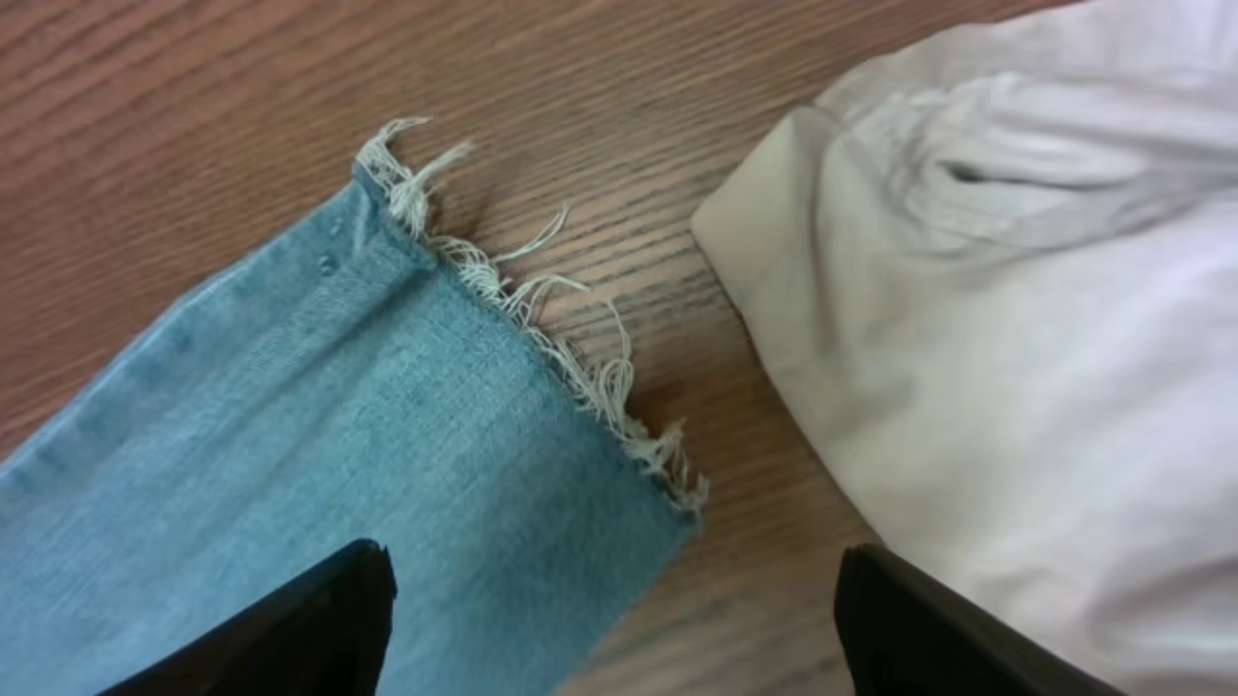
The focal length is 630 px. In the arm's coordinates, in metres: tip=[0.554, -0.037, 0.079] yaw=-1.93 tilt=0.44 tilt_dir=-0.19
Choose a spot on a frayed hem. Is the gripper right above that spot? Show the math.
Frayed hem: at (600, 383)
Where the gripper would land: (637, 469)
Error right in the picture ≈ -0.010 m
Error up in the picture ≈ 0.025 m
Picture right, in the arm's axes = (cos(yaw), sin(yaw)) = (cos(-1.93), sin(-1.93)) = (-0.352, -0.936)
Picture up, in the arm's axes = (-sin(yaw), cos(yaw)) = (0.936, -0.352)
Move = error right × picture right + error up × picture up = -0.010 × (-0.352, -0.936) + 0.025 × (0.936, -0.352) = (0.027, 0.001) m
New position = tip + move = (0.554, -0.037) + (0.027, 0.001) = (0.581, -0.036) m
Distance to move = √(0.027² + 0.001²) = 0.027 m
Lined up (within 0.02 m)? 0.027 ≥ 0.02, so no
